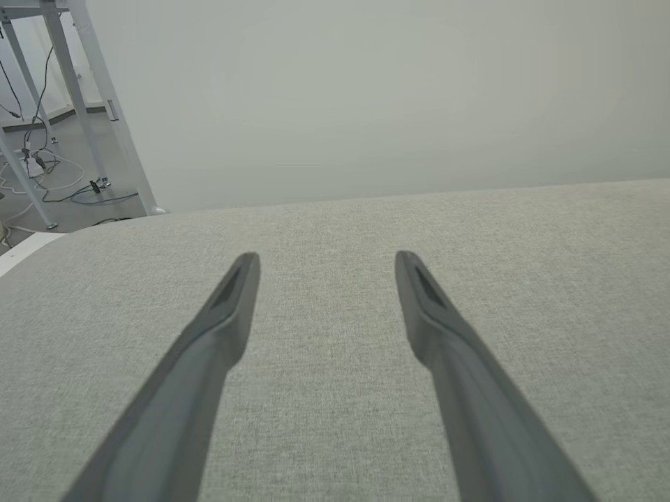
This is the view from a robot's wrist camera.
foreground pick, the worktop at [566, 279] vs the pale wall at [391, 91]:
worktop
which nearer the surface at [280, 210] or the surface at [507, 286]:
surface at [507, 286]
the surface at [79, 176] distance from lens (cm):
156.6
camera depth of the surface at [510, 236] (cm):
32.4
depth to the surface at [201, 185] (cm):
65.7
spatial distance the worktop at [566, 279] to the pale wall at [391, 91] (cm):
41.3
